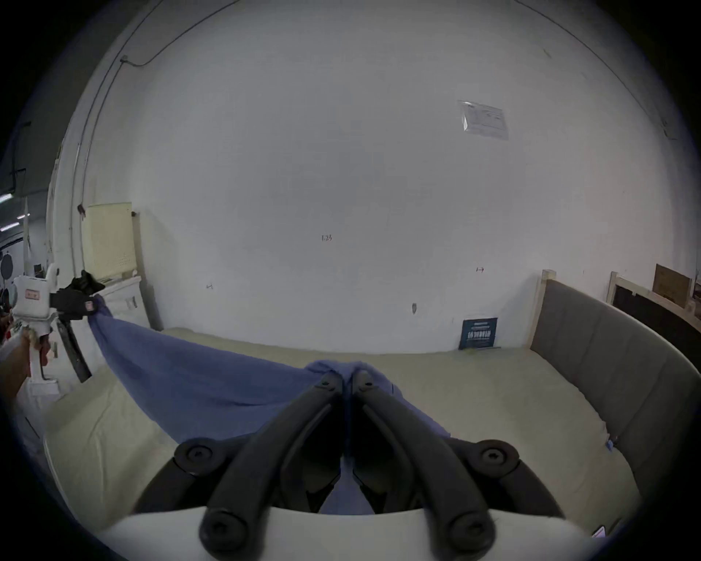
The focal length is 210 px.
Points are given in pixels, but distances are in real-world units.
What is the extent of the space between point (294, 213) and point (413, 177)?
46.9cm

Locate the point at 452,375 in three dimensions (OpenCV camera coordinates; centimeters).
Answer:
(35.9, 33.4, 62.8)

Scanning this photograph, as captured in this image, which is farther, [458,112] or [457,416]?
[458,112]

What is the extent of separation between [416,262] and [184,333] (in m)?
1.281

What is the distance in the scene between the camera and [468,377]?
601mm

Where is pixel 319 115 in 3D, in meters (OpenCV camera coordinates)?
(-0.124, -0.653, 0.644)

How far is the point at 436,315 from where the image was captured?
0.797m

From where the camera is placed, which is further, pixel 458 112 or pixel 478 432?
pixel 458 112

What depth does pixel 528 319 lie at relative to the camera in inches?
29.13

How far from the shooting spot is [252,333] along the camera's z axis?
92.2 cm

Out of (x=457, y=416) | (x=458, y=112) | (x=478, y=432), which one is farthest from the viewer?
(x=458, y=112)

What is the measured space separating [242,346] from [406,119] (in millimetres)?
1215

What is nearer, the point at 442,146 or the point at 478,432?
the point at 478,432

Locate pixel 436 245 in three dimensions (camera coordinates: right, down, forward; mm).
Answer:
(324, -132, 733)

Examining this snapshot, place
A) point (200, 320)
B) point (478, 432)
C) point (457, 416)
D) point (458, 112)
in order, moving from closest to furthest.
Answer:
point (478, 432) → point (457, 416) → point (458, 112) → point (200, 320)

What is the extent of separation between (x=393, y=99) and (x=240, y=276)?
992 millimetres

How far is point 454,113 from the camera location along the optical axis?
579 mm

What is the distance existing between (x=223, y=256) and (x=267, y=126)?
60.9 centimetres

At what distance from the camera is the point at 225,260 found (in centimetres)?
84.9

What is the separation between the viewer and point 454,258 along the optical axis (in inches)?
28.96

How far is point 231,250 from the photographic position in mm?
832

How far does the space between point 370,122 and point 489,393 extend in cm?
103.6

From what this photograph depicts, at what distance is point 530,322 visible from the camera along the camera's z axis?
2.390 ft
